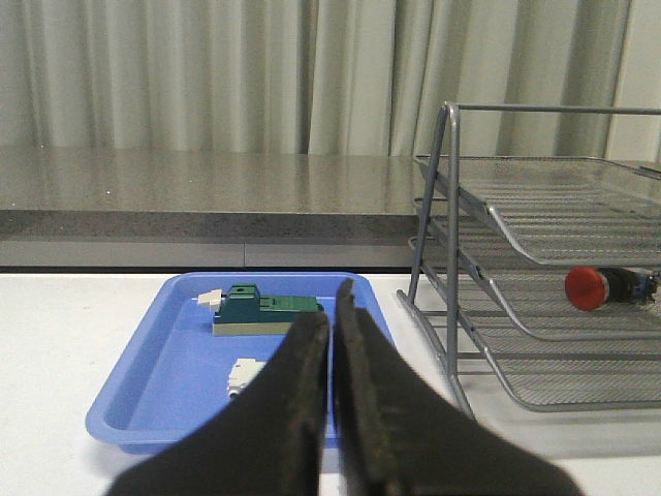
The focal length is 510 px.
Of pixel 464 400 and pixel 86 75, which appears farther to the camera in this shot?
pixel 86 75

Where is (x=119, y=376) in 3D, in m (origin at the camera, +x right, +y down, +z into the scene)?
(-0.184, 0.131, 0.442)

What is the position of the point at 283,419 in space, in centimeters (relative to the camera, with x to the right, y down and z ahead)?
(-0.7, 2.7, 7.0)

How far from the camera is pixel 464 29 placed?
1.259 meters

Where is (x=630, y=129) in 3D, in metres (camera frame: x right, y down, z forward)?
(0.768, -0.245, 1.312)

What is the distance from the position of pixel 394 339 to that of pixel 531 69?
0.988 meters

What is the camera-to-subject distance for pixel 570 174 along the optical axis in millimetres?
686

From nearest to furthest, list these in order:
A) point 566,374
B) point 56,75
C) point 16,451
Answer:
point 16,451 → point 566,374 → point 56,75

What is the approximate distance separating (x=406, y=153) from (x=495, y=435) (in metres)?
1.257

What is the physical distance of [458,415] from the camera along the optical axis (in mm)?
71

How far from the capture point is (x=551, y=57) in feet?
4.143

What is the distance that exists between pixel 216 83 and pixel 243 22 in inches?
6.23

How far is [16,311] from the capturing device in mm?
622

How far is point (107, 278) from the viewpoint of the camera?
28.54 inches

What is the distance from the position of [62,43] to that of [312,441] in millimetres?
1328

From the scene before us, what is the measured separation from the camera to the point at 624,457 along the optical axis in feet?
1.331

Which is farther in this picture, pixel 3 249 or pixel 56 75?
pixel 56 75

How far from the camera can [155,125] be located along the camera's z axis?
124.5 centimetres

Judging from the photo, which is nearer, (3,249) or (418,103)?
(3,249)

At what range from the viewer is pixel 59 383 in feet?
1.585

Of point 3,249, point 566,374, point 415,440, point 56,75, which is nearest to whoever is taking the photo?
point 415,440

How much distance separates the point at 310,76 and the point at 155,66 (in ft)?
1.196

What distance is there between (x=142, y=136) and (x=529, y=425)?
42.80 inches
